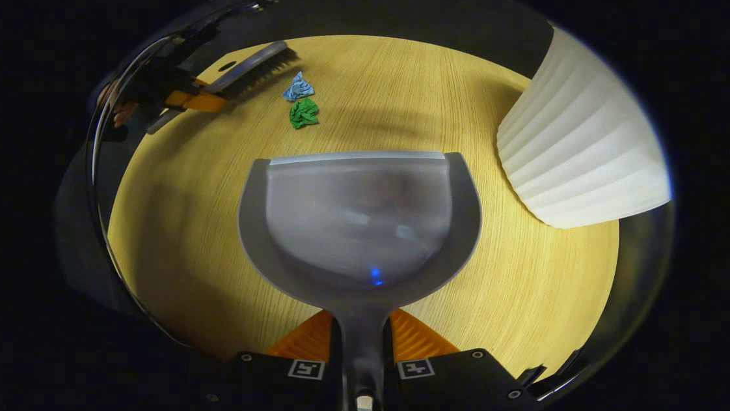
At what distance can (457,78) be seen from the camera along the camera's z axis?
0.25 metres

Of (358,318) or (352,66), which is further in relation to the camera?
(352,66)

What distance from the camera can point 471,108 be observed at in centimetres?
22.8

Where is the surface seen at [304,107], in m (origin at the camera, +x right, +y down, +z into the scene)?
(-0.068, -0.131, 0.209)

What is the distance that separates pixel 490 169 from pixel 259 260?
24.3 cm

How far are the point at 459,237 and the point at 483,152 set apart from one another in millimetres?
127

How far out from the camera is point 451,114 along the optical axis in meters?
0.22

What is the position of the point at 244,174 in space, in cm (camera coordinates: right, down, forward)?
(-13.9, -4.3, 20.8)

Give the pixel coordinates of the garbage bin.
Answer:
(581,150)

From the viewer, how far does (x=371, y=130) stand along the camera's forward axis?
218 millimetres

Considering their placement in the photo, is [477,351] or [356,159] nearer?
[477,351]

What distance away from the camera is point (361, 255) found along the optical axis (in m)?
0.16

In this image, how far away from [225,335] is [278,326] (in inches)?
3.20

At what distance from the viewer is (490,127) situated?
0.22 m

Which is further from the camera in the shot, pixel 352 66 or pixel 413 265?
pixel 352 66

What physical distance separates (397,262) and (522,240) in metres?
0.14

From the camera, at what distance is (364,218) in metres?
0.17

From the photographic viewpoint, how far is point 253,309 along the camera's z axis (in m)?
0.16
